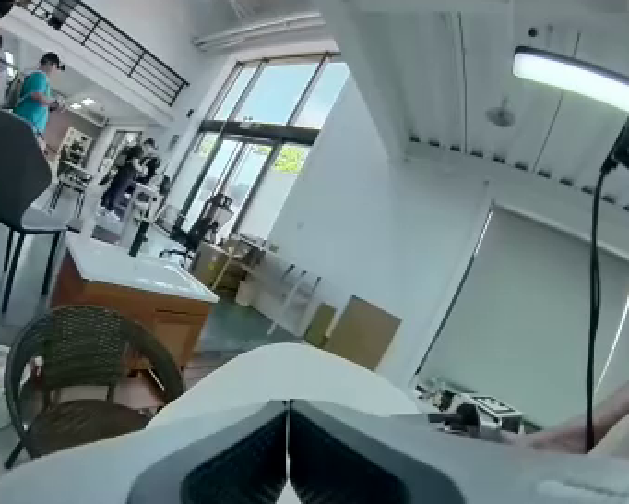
<question>Tell me how far it is between pixel x=450, y=69 and pixel x=541, y=309. Give it in m.</question>
<answer>2.51</answer>
<question>Estimate depth: pixel x=541, y=309. Give it in m.</question>
<answer>2.52</answer>
<question>Pixel x=142, y=58 vs pixel x=373, y=80, which is nearer the lens?</question>
<answer>pixel x=373, y=80</answer>
<question>Quick one: depth of pixel x=532, y=420? Give it in m.</question>
<answer>2.23</answer>
<question>Quick one: depth of pixel x=314, y=174? Give it in m.</question>
<answer>3.96</answer>
<question>Figure out whether pixel x=450, y=69 or pixel x=548, y=296 is nearer the camera.</question>
<answer>pixel x=450, y=69</answer>
<question>Between pixel x=373, y=80 and pixel x=532, y=420, what's the distance? Give it in m.</question>
<answer>3.66</answer>
